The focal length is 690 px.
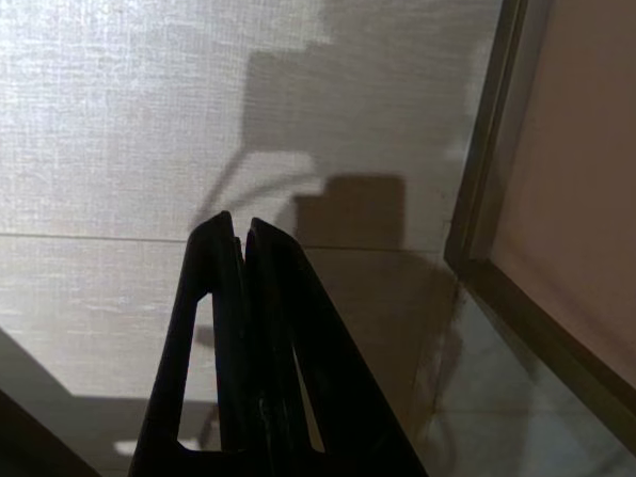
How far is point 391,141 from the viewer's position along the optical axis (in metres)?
0.472

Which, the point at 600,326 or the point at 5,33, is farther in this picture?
the point at 5,33

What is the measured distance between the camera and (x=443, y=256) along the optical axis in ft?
1.664

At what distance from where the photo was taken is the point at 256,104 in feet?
1.473

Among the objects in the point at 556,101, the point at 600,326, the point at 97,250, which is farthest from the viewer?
the point at 97,250

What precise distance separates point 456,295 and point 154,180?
230 millimetres

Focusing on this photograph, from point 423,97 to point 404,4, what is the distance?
0.059m

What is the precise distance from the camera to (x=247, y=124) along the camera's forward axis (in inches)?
17.83

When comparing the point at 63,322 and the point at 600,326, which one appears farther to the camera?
the point at 63,322

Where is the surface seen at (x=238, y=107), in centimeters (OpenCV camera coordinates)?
(-5.3, -8.5, 44.8)

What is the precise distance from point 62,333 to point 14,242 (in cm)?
7.7

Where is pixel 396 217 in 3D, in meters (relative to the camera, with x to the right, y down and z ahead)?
(0.050, -0.014, 0.491)

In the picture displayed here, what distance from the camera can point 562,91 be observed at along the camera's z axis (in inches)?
15.86

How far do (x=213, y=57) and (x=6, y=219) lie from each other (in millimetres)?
178

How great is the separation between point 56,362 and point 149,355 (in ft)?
0.232

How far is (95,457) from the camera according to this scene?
522 millimetres

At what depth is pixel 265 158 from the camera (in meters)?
0.462

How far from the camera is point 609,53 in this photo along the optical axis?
36.5 centimetres

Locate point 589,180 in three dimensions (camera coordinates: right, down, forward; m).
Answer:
(0.132, -0.028, 0.374)

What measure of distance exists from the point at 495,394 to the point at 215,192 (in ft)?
0.877

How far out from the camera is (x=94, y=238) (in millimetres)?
461

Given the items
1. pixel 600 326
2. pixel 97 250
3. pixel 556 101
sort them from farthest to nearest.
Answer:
pixel 97 250
pixel 556 101
pixel 600 326

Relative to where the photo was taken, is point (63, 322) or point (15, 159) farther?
point (63, 322)
